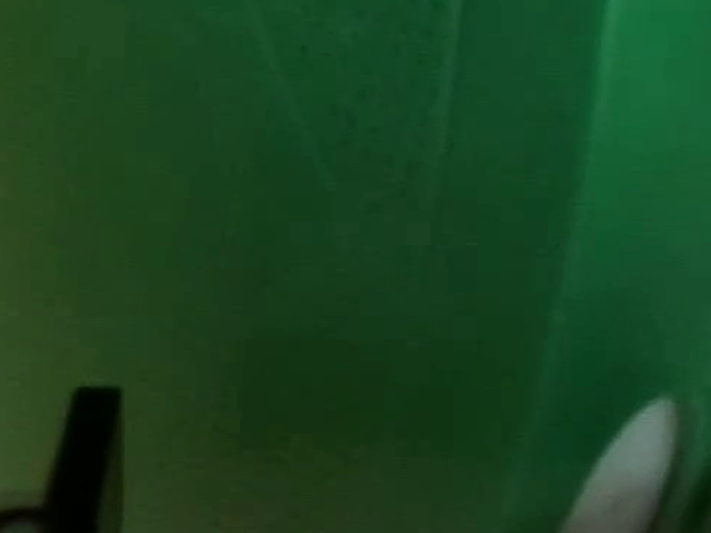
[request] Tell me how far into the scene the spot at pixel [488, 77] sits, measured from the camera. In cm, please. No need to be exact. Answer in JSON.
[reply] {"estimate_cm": 13}
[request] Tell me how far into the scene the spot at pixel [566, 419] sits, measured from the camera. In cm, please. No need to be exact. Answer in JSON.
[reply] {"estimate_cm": 14}
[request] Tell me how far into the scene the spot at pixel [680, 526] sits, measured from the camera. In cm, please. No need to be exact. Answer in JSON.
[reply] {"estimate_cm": 15}
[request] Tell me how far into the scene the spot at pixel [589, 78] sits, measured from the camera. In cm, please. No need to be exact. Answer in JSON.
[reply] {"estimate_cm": 13}
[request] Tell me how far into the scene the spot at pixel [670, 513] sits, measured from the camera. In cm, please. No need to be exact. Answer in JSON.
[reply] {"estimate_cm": 15}
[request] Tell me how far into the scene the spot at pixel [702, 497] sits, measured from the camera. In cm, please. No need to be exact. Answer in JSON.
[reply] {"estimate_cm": 15}
